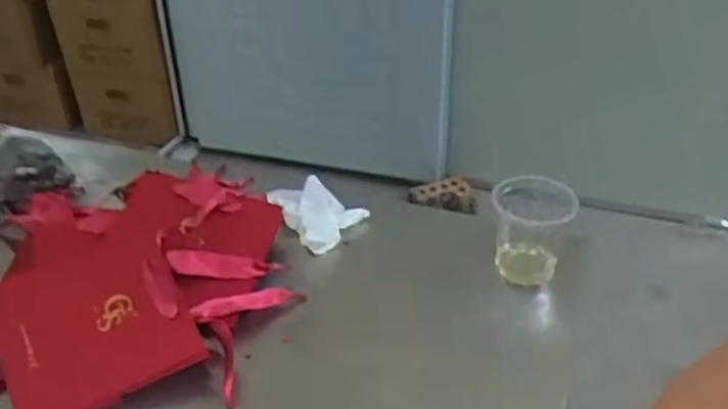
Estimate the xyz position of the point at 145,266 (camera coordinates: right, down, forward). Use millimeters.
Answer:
(-181, 51, 613)

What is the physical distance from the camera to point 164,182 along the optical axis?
717 mm

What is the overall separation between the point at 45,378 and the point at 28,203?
0.255m

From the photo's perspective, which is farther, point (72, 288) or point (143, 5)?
point (143, 5)

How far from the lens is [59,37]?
2283 millimetres

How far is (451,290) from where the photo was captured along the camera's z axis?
2.239 feet

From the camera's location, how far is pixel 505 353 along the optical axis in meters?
0.670

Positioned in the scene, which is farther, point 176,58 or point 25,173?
point 176,58

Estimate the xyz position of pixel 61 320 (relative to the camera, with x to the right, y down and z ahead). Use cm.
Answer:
(-23.6, 9.0, 57.8)

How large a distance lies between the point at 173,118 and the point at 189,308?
74.70 inches

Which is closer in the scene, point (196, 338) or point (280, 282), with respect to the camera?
point (196, 338)

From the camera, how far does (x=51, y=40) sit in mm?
2335

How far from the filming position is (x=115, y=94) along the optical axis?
2.354m

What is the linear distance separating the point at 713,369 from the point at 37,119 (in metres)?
2.651

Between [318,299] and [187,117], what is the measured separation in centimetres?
184.1

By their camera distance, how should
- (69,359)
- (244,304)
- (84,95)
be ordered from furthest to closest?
(84,95) > (244,304) > (69,359)

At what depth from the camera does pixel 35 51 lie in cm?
234.8

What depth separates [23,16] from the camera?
7.563ft

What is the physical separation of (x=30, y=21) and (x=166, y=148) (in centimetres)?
56.4

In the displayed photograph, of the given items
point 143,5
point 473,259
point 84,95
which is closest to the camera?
point 473,259

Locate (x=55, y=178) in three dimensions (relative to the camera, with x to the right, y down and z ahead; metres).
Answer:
(-0.319, -0.027, 0.767)

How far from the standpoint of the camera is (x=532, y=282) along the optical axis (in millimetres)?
654

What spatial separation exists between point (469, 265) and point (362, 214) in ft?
0.388
